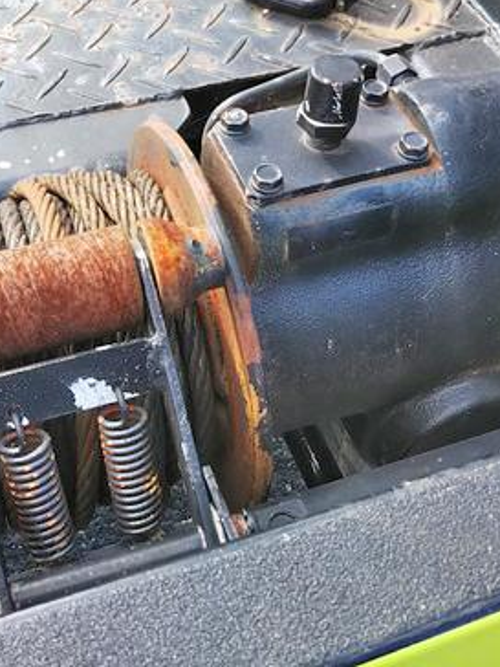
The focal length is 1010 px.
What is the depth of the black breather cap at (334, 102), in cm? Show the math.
Edge pixels: (343, 54), (319, 150)
Physical size ≈ 5.4 cm
Size in the image = √((343 − 319)² + (150 − 54)²) = 99 px
Depth = focal length × physical size / size in the image = 1010 × 5.4 / 99 = 55.1 cm
